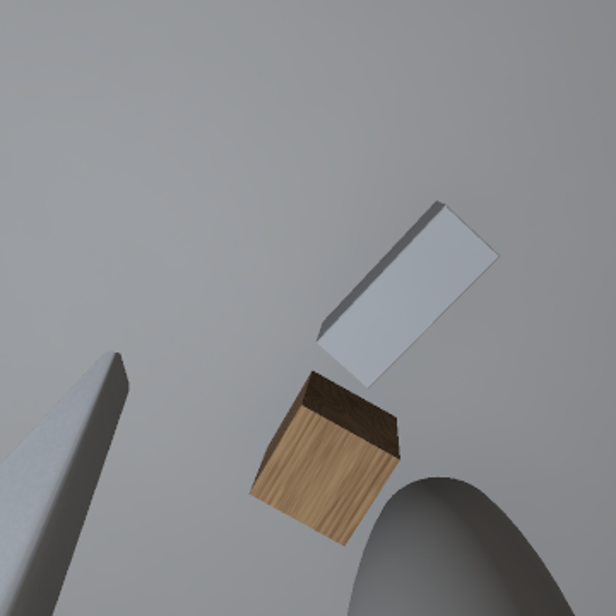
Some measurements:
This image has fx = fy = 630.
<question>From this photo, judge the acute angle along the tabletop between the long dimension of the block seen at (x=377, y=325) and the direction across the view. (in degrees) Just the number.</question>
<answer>48</answer>
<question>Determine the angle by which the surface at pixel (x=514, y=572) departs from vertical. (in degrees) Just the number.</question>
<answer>2</answer>
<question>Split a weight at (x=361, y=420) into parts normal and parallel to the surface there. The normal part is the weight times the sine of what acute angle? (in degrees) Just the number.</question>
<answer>0</answer>
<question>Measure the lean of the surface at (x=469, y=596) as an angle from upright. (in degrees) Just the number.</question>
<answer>1</answer>
